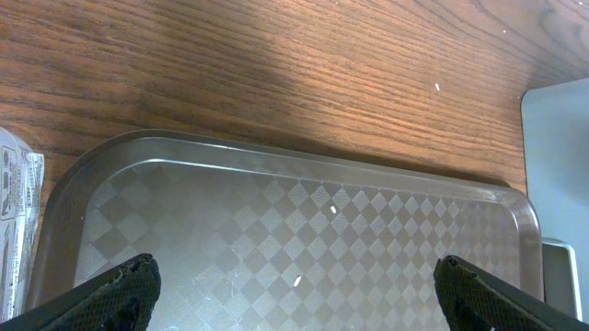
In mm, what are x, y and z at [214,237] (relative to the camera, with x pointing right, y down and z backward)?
(-50, 43, -181)

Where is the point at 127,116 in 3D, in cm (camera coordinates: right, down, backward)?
(-9.5, -2.8, -16.7)

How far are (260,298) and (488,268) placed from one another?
231mm

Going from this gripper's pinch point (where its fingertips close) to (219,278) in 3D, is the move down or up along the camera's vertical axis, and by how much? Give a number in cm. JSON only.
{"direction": "down", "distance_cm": 3.4}

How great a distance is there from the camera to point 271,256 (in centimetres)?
19.5

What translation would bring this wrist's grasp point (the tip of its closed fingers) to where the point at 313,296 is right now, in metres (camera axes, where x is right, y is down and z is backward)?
(0.012, 0.056, -0.110)

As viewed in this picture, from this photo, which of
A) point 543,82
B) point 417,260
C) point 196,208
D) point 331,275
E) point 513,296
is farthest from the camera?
point 543,82

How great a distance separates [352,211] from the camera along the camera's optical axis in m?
0.225

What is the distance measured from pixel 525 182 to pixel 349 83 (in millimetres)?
251

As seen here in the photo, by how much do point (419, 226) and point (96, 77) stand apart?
25.3cm

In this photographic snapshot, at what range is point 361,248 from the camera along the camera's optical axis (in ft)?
0.740

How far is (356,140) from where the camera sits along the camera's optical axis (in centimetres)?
23.5

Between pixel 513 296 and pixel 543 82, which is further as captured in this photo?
pixel 543 82

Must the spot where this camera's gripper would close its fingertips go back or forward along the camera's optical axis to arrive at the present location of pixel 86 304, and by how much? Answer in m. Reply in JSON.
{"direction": "back", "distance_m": 0.029}

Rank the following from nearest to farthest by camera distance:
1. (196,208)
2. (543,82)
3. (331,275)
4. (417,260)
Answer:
(196,208) < (331,275) < (417,260) < (543,82)

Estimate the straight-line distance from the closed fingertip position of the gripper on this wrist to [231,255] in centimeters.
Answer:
9.9

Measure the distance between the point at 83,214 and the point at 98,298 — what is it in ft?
0.340

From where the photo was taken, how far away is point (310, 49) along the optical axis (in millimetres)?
224

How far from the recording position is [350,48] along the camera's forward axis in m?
0.241

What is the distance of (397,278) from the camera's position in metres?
0.238

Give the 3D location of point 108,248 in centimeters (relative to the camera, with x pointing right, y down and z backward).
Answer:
(-10.0, 4.4, -15.6)

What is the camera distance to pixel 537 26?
379 millimetres

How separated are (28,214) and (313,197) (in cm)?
15.3

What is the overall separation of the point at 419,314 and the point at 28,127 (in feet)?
0.954

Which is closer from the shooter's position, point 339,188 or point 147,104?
point 147,104

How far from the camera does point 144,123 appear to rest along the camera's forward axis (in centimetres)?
17.1

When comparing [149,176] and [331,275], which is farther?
[331,275]
